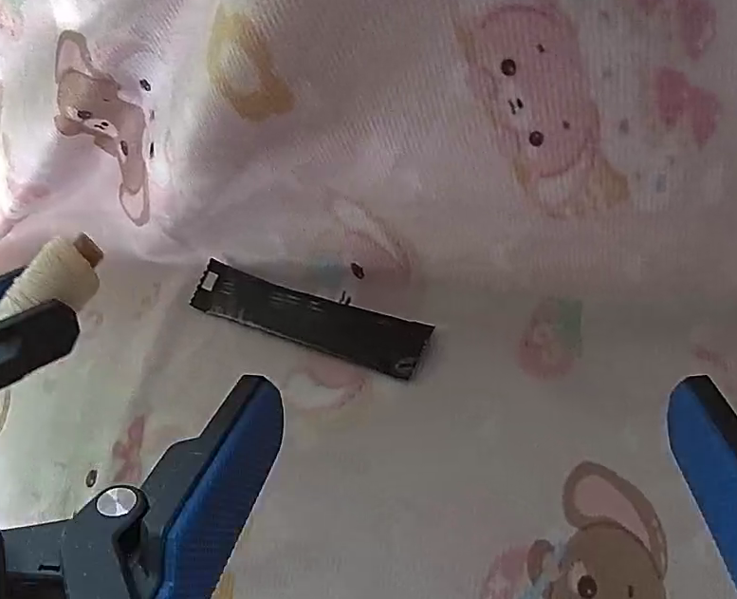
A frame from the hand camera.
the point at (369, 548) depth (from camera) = 16.1 cm
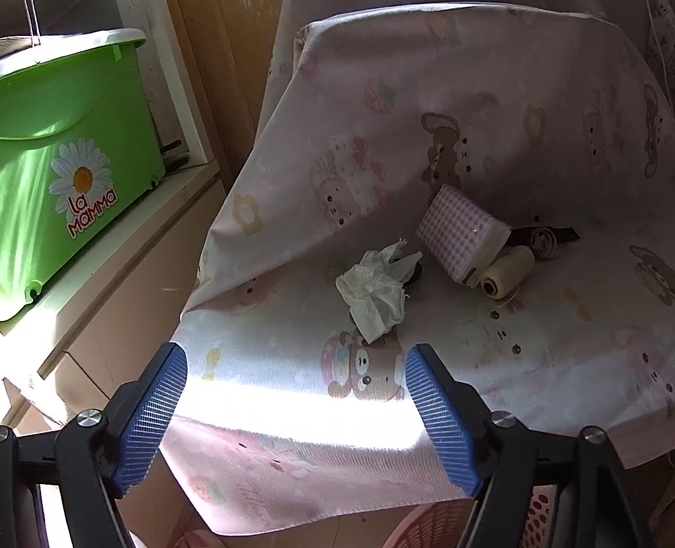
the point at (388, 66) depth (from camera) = 24.2 cm
